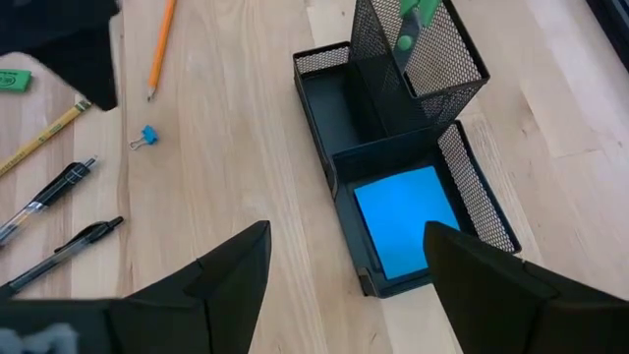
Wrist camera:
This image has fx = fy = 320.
Someone told to hand over the left one of the orange pencil @ (162, 44) and the green-handled scissors @ (413, 20), as seen in this photo, gives the orange pencil @ (162, 44). Was that wrong?
Answer:
no
If the camera were rotated 180 degrees about its viewing axis, would the green-handled scissors @ (413, 20) appear to the right of the gripper?
Answer:
no
If the camera pans right, does the orange pencil @ (162, 44) leave the frame later or earlier than whatever is at the centre right now?
Answer:
earlier
